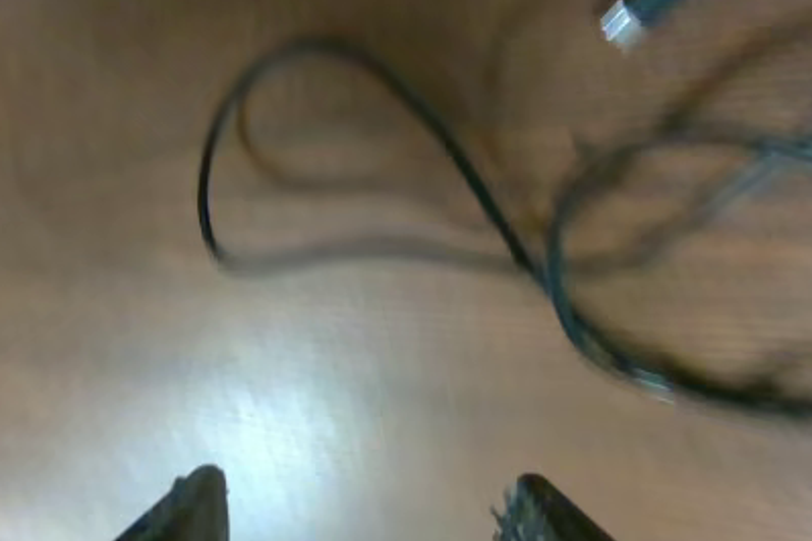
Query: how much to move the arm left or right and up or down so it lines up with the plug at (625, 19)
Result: Right by 5.9 centimetres, then up by 5.8 centimetres
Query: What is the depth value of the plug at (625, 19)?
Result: 15.5 centimetres
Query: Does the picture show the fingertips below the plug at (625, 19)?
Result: Yes
